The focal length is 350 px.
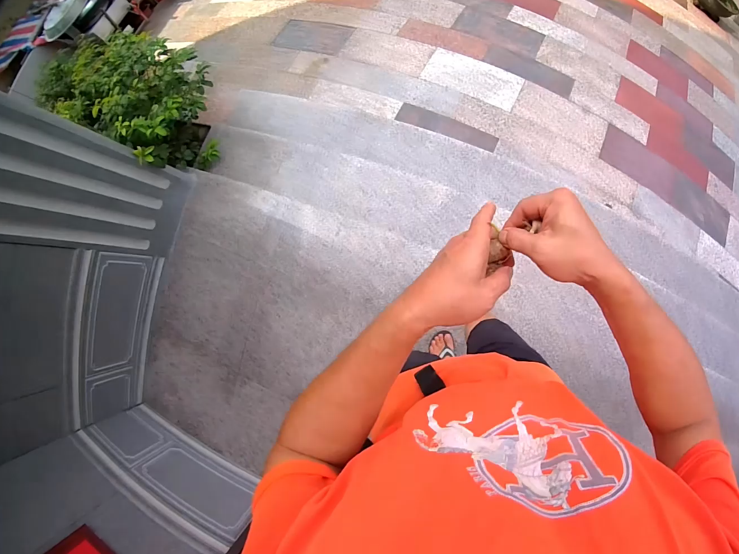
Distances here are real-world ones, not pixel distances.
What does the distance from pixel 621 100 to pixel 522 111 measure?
75.8 cm

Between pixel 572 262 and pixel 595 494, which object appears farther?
pixel 572 262

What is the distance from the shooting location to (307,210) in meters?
1.496

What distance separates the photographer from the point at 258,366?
1497mm

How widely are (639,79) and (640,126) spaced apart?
1.445ft

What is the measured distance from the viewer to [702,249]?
1.431m

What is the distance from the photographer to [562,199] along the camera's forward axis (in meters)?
0.282

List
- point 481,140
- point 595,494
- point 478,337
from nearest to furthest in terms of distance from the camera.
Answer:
point 595,494
point 478,337
point 481,140

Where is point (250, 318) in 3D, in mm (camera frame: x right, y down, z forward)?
(-546, 177, 1499)

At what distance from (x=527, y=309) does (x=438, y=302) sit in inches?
45.20

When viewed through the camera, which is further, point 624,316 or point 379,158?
point 379,158

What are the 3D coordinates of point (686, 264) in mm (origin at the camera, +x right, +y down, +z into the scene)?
(1813, -119, 1373)

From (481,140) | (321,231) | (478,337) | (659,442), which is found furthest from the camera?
(481,140)

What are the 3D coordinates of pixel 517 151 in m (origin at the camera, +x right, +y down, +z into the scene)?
(0.782, -0.713, 1.688)

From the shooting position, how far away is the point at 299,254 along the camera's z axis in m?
1.496

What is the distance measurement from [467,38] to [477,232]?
2.196 meters

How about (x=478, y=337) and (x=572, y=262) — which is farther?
(x=478, y=337)

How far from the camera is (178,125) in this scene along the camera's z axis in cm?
163.4

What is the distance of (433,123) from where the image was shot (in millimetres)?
1792

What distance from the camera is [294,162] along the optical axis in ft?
5.509

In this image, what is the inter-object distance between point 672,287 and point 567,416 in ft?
5.639

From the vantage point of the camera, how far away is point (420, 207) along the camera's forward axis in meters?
1.514

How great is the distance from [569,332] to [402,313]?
1.235 meters
